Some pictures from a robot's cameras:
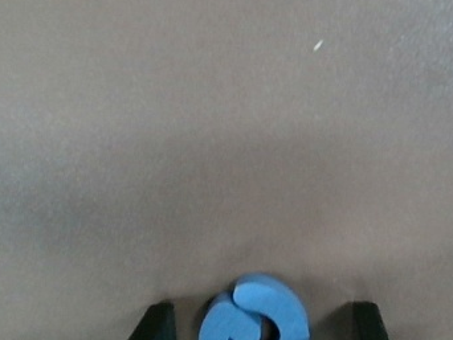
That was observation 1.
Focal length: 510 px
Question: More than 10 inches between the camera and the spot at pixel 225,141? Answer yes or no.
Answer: No

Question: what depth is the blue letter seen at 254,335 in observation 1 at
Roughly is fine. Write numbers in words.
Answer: Six inches

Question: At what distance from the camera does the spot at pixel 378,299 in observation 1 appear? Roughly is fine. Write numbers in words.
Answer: Six inches

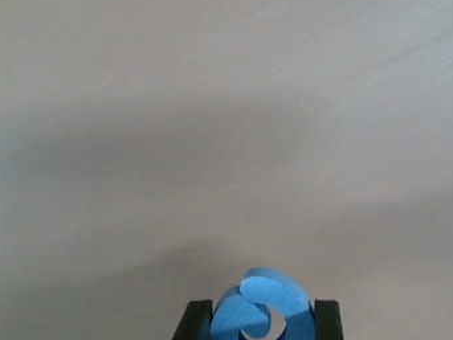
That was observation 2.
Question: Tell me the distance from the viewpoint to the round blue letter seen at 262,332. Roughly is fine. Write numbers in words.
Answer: Six inches

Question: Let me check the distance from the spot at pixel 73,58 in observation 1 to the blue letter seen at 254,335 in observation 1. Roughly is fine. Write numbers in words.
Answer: Four inches

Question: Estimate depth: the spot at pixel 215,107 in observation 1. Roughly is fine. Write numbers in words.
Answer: Six inches

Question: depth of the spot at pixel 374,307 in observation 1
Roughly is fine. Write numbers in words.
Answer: Six inches

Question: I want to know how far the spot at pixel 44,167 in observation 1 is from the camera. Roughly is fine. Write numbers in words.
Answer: Six inches

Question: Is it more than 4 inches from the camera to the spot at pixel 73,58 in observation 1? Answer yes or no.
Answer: Yes

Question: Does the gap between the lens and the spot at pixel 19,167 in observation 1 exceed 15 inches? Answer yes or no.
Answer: No

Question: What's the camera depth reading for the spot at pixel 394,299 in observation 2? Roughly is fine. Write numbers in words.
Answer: Nine inches

